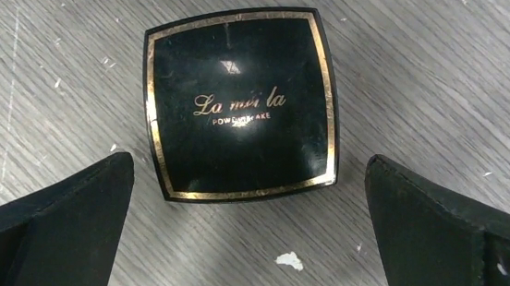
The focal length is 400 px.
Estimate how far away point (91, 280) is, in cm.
11.4
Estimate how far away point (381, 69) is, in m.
0.153
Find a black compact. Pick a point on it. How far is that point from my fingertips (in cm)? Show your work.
Where the fingertips would meet: at (245, 163), depth ≈ 14.9 cm
Black compact: at (240, 100), depth ≈ 13.7 cm
Ahead = object depth - fingertip depth = 13.7 - 14.9 = -1.2 cm
Right of the fingertips ≈ -0.1 cm
Down from the fingertips ≈ -2.3 cm
Total distance = √(ahead² + right² + down²) = √((-1.2)² + (-0.1)² + (-2.3)²) = 2.6 cm
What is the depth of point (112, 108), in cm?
16.0
